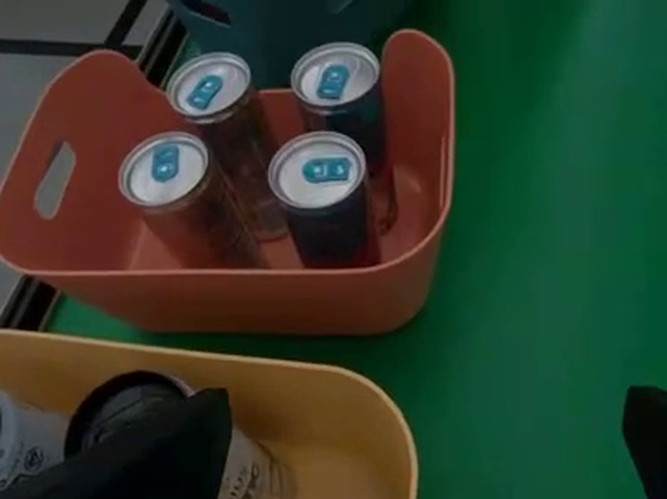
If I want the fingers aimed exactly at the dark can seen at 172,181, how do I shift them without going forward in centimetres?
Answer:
left by 12.4 centimetres, up by 1.9 centimetres
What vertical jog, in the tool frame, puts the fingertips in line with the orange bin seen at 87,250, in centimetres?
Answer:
down by 3.8 centimetres
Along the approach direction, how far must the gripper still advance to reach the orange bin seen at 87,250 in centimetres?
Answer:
30.4 centimetres
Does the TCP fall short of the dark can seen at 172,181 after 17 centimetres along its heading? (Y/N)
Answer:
Y
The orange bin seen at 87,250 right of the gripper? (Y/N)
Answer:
N
